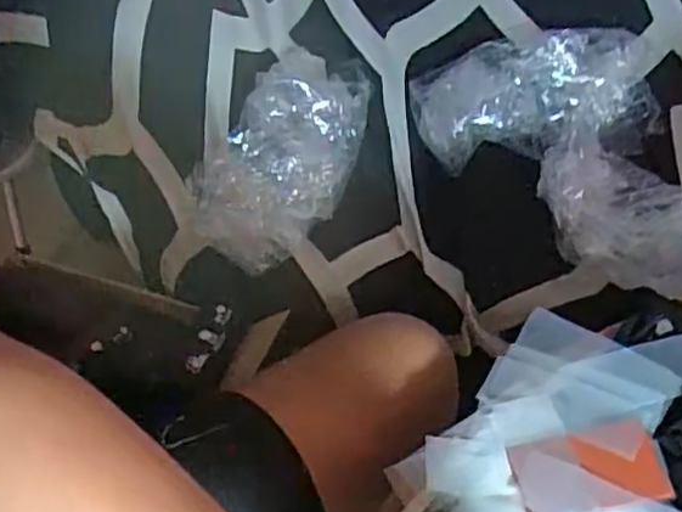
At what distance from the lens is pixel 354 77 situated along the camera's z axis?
0.992 meters

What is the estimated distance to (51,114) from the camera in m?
1.106

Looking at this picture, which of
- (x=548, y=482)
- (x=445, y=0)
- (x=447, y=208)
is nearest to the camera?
(x=548, y=482)

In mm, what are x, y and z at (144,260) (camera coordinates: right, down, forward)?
(-270, 7, 1075)

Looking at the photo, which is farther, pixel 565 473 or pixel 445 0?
pixel 445 0

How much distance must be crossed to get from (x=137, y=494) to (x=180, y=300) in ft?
2.280

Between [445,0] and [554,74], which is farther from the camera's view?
[445,0]

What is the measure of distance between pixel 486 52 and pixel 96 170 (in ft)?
1.829

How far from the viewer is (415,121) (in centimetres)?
103.2

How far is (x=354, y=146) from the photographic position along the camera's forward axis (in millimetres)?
1026

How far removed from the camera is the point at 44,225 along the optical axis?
1162 millimetres

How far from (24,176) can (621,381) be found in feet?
3.077

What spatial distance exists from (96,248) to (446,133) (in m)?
0.527

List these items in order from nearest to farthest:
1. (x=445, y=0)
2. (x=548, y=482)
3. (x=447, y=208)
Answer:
(x=548, y=482)
(x=447, y=208)
(x=445, y=0)

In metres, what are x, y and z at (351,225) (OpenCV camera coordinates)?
(0.014, -0.038, 0.989)

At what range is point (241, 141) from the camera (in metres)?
0.968

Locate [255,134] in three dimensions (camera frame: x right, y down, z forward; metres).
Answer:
(-0.105, -0.149, 0.969)

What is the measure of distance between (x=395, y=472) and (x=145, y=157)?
0.701m

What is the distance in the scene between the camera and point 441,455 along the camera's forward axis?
0.487 m

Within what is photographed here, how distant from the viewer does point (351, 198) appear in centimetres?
100.6

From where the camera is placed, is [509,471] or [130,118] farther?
[130,118]

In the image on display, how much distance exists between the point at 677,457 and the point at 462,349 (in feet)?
1.569

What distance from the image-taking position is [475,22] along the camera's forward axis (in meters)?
1.116
